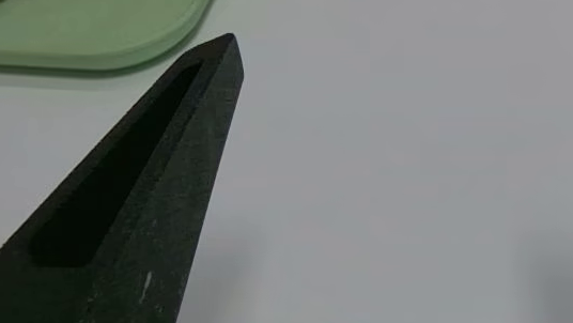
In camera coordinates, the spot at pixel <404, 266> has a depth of 209 millimetres.
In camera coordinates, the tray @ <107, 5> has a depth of 312 millimetres.
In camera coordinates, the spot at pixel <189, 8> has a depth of 291 millimetres.
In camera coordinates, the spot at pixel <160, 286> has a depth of 94 millimetres.
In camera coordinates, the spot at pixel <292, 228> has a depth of 224 millimetres.
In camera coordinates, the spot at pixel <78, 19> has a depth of 307 millimetres.
